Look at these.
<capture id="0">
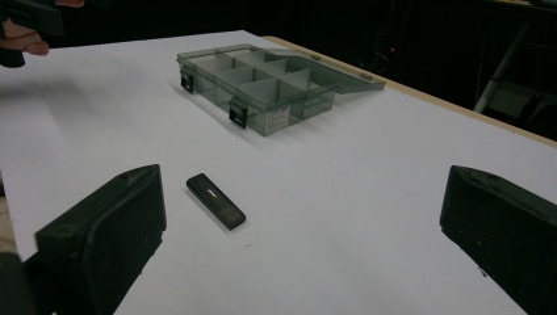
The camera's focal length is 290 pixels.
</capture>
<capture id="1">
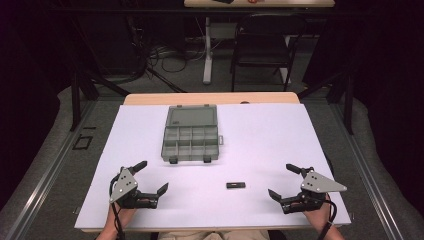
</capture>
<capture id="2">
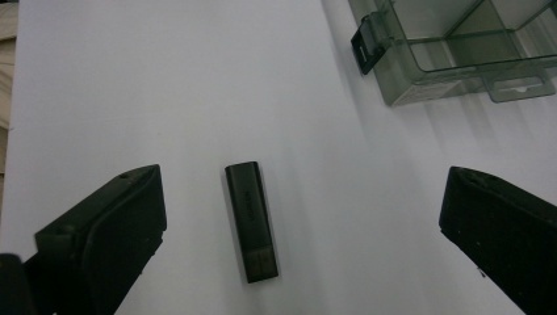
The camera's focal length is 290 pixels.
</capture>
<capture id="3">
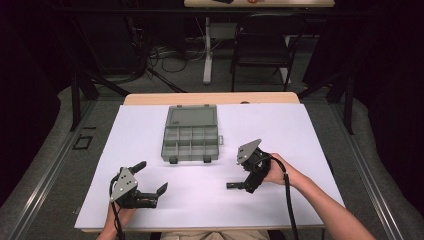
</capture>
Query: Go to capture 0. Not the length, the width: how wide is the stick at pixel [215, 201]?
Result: 1.8 centimeters.
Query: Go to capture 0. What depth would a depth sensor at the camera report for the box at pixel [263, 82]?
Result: 34.3 centimeters.
